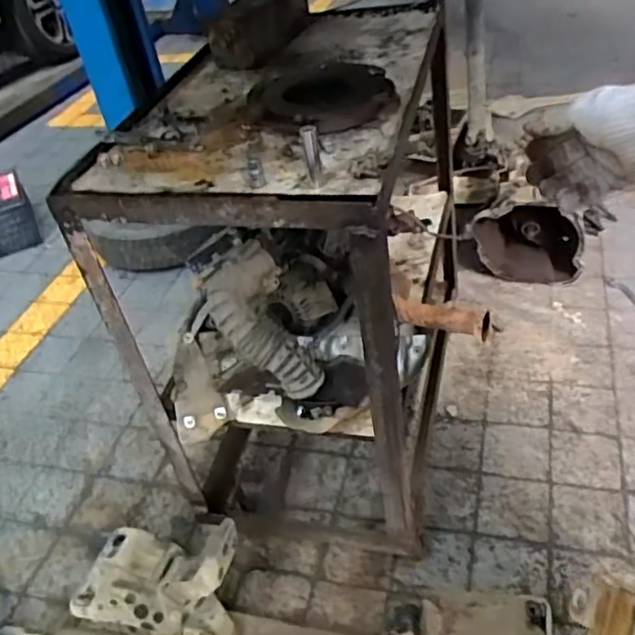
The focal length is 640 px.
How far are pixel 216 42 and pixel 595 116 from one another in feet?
2.868

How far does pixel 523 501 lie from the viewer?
1419 millimetres

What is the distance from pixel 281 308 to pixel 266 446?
1.661 ft

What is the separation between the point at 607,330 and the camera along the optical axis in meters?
1.764

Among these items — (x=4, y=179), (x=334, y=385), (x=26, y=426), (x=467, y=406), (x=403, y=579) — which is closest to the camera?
(x=334, y=385)

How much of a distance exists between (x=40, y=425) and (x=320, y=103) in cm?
127.7

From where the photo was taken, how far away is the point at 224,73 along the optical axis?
1.244 m

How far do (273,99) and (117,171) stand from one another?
0.853 feet

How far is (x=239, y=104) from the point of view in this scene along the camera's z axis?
1121mm

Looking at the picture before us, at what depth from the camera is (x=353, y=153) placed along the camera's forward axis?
35.65 inches

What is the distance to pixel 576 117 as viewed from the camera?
0.583m

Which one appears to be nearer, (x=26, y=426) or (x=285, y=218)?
(x=285, y=218)

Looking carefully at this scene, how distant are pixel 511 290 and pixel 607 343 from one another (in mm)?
332

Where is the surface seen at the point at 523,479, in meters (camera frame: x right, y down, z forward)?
(0.471, 0.370, 1.460)

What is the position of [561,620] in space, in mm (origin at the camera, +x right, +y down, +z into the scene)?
(466, 578, 1220)

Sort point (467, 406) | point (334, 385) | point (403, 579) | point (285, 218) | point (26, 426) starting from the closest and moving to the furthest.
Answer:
point (285, 218) → point (334, 385) → point (403, 579) → point (467, 406) → point (26, 426)

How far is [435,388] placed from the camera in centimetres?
168.8

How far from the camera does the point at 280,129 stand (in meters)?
0.982

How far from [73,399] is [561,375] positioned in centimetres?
135.6

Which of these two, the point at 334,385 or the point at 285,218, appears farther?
the point at 334,385

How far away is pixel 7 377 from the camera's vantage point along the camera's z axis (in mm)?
1996

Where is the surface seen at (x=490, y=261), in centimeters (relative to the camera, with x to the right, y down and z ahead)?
(51.6, -16.6, 189.2)

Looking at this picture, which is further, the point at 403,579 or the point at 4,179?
the point at 4,179
